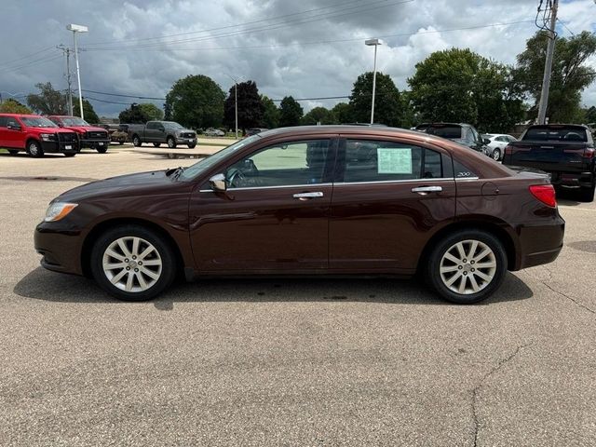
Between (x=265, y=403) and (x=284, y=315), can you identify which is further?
(x=284, y=315)

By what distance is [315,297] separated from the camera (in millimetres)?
4379

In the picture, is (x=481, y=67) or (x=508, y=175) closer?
(x=508, y=175)

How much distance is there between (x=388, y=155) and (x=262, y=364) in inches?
86.4

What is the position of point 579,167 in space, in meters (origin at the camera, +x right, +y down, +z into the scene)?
(5.94, -1.19, 9.60)

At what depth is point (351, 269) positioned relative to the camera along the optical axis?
422 cm

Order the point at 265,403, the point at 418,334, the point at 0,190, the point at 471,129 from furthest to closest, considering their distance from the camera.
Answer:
the point at 471,129 > the point at 0,190 > the point at 418,334 > the point at 265,403

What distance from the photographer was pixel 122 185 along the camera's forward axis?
4.33 meters

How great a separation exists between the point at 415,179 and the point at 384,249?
0.70m

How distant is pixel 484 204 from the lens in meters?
4.12

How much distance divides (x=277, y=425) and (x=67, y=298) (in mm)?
2684

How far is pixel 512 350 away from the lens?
11.2ft

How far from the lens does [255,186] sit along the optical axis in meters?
4.13

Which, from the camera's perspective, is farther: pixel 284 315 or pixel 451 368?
pixel 284 315

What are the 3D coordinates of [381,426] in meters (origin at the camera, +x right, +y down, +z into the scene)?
(0.46, 1.13, 2.52)

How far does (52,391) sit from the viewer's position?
110 inches

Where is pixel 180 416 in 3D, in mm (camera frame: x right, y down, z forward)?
(-669, 1098, 2588)

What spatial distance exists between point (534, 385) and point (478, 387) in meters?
0.38

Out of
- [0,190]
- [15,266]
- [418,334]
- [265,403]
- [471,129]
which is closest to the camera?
[265,403]

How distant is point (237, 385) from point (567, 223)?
738 cm

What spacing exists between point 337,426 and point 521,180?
2.96m

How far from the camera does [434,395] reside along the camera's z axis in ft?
9.33

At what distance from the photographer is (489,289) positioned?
167 inches
